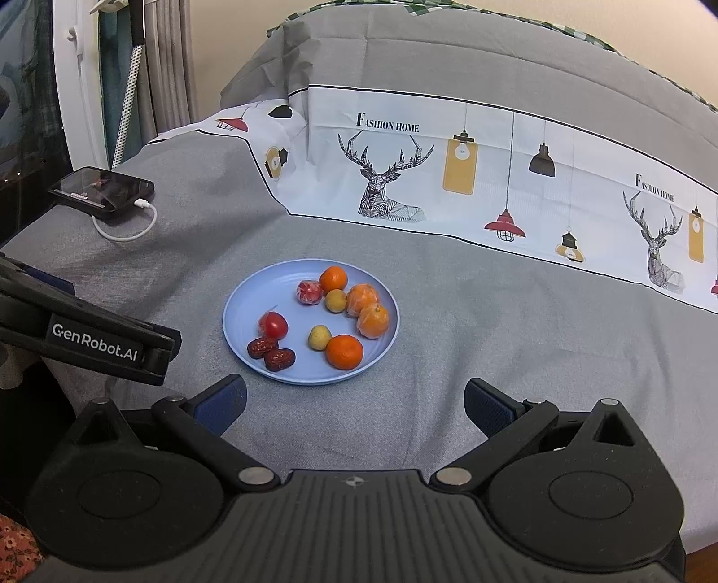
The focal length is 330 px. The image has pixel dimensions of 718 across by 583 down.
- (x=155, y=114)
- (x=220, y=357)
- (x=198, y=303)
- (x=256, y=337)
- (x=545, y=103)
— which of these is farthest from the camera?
(x=155, y=114)

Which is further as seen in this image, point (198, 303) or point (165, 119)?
point (165, 119)

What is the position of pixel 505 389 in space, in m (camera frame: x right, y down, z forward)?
(0.155, 0.092, 0.319)

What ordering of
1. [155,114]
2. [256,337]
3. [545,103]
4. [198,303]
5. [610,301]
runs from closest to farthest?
1. [256,337]
2. [198,303]
3. [610,301]
4. [545,103]
5. [155,114]

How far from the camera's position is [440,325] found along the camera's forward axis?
0.40 m

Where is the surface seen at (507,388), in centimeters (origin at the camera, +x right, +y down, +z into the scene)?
(15.8, 9.2, 31.9)

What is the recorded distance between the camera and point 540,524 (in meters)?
0.04

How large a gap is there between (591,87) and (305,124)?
630mm

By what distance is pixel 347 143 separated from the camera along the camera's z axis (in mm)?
626

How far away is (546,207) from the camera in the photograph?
557 mm

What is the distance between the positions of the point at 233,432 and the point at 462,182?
56.3 centimetres

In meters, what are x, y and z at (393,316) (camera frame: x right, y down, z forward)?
(0.041, 0.017, 0.377)

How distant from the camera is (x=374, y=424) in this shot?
29.2cm

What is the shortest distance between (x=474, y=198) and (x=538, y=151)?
6.86 inches

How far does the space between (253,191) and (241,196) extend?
0.128ft

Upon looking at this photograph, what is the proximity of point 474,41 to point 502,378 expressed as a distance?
0.64 m

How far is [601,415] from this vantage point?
0.07 m

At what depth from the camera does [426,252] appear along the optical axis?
0.52 metres

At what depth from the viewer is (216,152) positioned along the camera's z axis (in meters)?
0.44

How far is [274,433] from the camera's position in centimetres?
28.0

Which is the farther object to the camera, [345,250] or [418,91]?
[418,91]

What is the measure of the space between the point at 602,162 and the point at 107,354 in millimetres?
782
